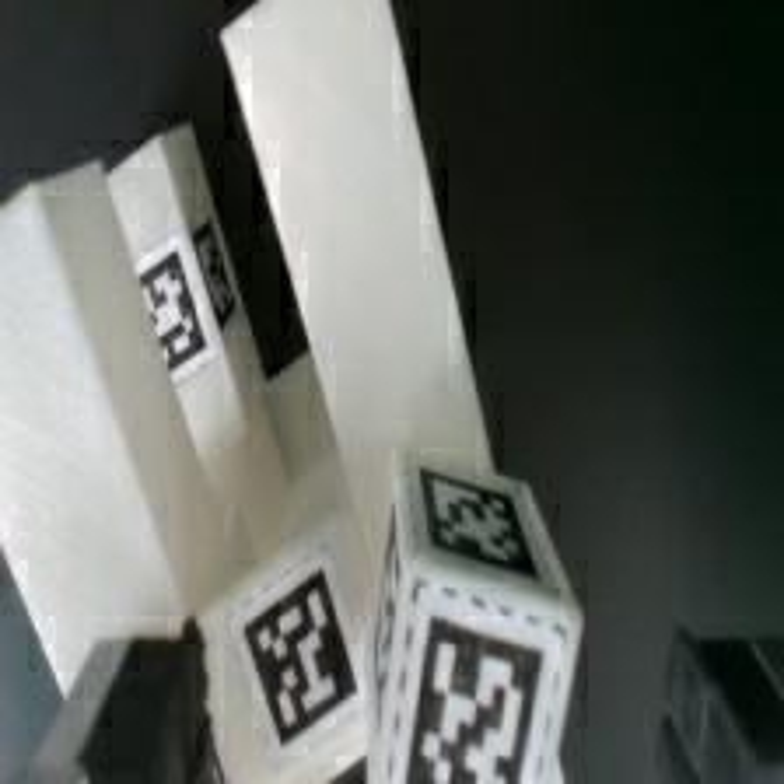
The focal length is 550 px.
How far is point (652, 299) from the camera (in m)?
0.225
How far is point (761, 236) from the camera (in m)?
0.225
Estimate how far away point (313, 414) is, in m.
0.223
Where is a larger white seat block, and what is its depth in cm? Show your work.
Location: (323, 89)
Endpoints: (298, 289), (442, 248)
Size in pixels = sqrt((442 - 298)**2 + (289 - 248)**2) = 150 px
Physical size ~ 3.1 cm
Distance = focal length * physical size / size in pixels = 550 * 3.1 / 150 = 11.4 cm
